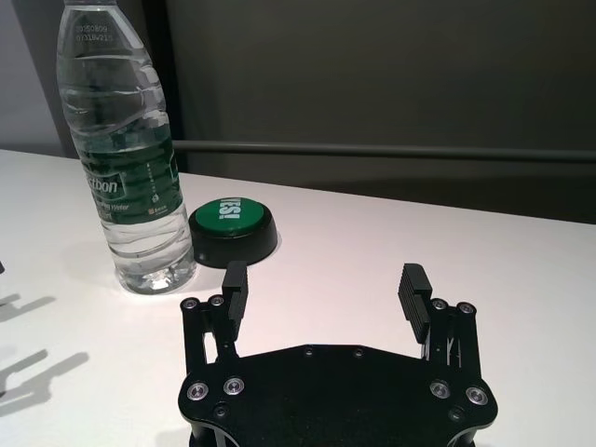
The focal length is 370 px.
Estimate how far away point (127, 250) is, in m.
0.278
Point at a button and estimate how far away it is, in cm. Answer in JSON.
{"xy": [234, 224], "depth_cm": 33.3}
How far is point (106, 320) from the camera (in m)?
0.278
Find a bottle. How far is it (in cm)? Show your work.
Position in the image: (126, 150)
Edges: (79, 155), (170, 133)
Span in the image = sqrt((170 - 79)^2 + (155 - 133)^2) = 94 px
Real span ≈ 6.1 cm
Distance = focal length * real span / span in the image = 370 * 6.1 / 94 = 24.0 cm
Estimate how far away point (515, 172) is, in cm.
86.1
